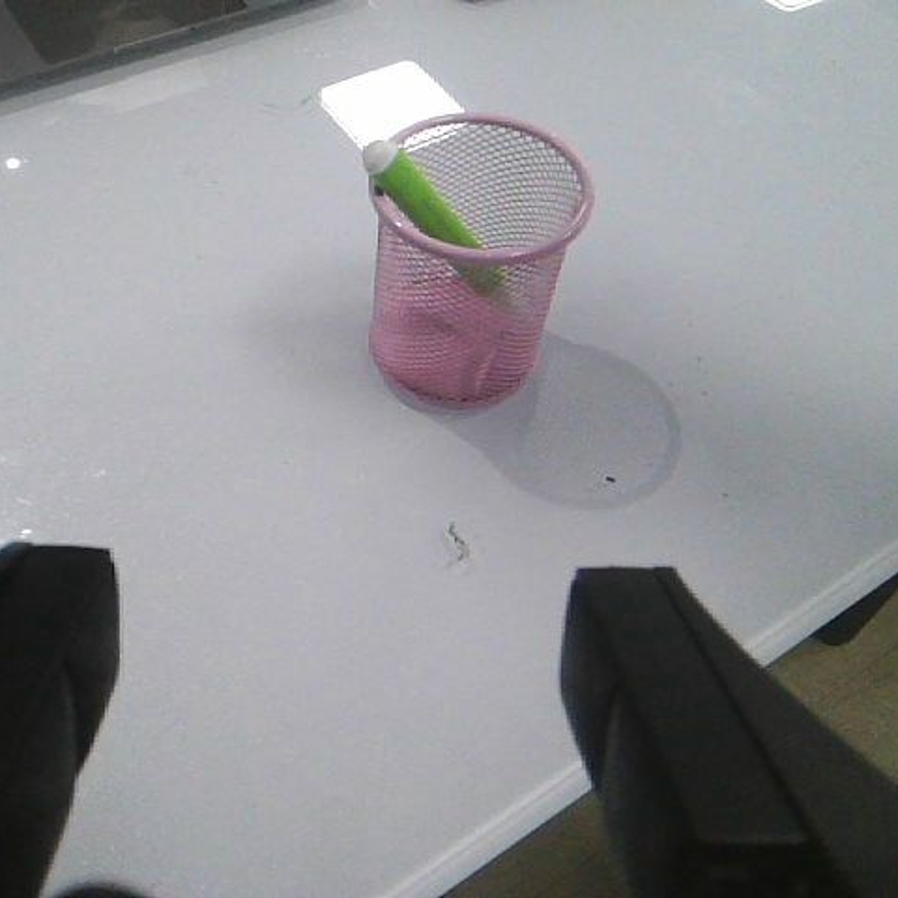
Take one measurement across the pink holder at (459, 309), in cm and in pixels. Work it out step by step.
Physical span ≈ 12.3 cm
Edges: (411, 391), (508, 120)
Apparent span = √((508 − 411)² + (391 − 120)²) = 288 px
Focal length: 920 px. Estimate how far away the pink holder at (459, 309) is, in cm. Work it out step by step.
Distance from the camera = focal length × physical span / apparent span = 920 × 12.3 / 288 = 39.3 cm
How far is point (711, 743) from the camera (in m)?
0.079
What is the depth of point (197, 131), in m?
0.537
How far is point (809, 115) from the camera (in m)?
0.560
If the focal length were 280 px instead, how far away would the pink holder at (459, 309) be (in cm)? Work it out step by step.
Distance from the camera = focal length × physical span / apparent span = 280 × 12.3 / 288 = 12.0 cm
